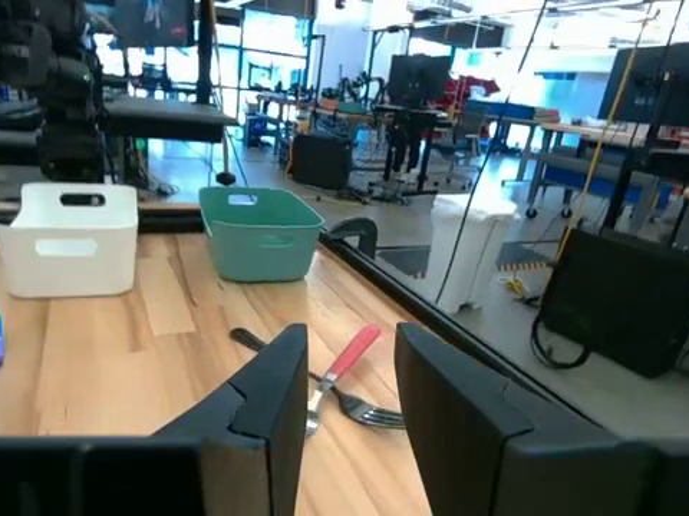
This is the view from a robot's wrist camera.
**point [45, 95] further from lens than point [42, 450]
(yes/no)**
yes

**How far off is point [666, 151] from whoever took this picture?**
roughly 8.5 ft

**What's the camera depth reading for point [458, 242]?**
roughly 8.0 ft

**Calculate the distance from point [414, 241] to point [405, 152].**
roughly 5.0 ft

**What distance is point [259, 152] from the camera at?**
roughly 17.7 ft

